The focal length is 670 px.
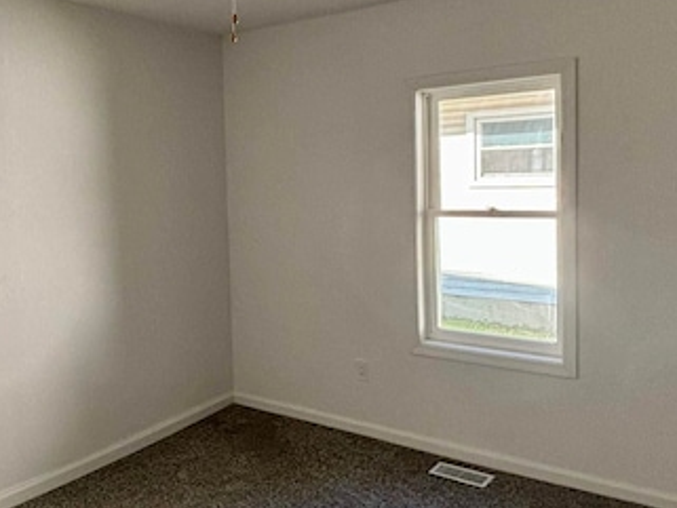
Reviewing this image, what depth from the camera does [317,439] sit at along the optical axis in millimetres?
3853

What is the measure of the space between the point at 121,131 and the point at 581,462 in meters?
2.84

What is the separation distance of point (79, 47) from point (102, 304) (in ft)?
4.45

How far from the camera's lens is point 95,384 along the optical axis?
3.48 meters

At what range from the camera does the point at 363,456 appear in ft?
11.9

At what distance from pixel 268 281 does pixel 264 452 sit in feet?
3.37

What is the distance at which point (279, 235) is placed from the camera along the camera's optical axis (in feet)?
13.3

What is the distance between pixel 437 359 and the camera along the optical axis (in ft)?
11.8

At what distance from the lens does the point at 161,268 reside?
3.83 m

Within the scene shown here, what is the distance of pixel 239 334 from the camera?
14.3ft

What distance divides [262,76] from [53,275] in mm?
1697

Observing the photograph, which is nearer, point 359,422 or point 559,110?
point 559,110

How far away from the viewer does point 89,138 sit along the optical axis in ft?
11.0

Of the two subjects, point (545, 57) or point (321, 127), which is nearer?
point (545, 57)

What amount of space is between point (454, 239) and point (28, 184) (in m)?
2.19

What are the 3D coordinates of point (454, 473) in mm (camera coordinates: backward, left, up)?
(-3435, -559, -1079)

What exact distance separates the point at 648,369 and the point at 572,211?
75 centimetres

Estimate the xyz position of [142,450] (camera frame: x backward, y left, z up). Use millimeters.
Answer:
(-3715, 1111, -1095)

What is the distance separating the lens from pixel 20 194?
120 inches

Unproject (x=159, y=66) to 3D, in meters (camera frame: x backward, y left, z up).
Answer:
(-3.71, 1.04, 1.09)
